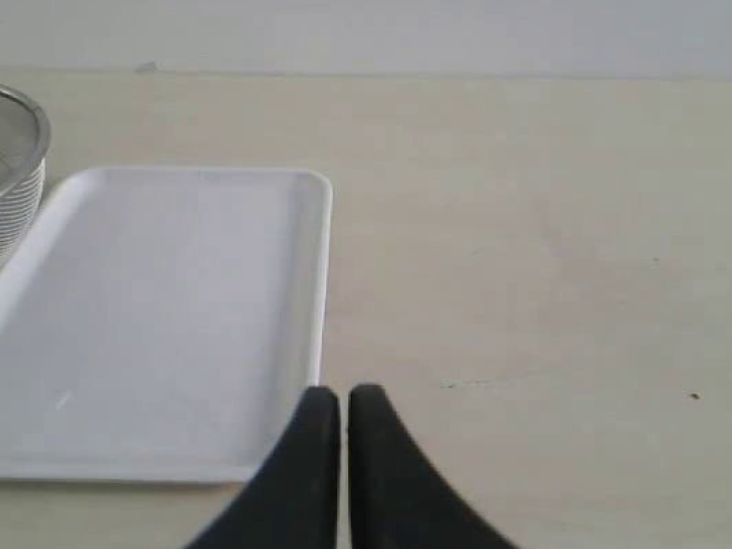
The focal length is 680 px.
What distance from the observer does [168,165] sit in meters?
0.507

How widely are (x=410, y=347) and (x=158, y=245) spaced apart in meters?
0.179

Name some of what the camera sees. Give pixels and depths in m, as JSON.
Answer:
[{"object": "tray", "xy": [174, 321], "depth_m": 0.376}]

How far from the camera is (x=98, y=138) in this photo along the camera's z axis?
54.4cm

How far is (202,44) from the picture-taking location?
63.2 centimetres

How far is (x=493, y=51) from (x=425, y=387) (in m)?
0.399

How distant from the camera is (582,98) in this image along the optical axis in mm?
614

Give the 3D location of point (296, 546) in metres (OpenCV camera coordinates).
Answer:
(-0.007, 0.028, 0.070)

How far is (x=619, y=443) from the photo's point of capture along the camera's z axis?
0.318m

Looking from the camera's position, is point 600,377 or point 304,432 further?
point 600,377

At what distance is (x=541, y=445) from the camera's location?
1.037 feet

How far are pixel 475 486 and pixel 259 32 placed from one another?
1.561ft

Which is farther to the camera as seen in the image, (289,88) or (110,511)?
(289,88)

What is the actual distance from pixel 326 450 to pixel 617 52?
0.625 m

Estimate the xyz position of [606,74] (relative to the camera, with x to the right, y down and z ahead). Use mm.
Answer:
(225, -188, 640)

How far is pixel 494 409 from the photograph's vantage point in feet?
1.087

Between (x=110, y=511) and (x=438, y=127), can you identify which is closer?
(x=110, y=511)

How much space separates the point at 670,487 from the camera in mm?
300
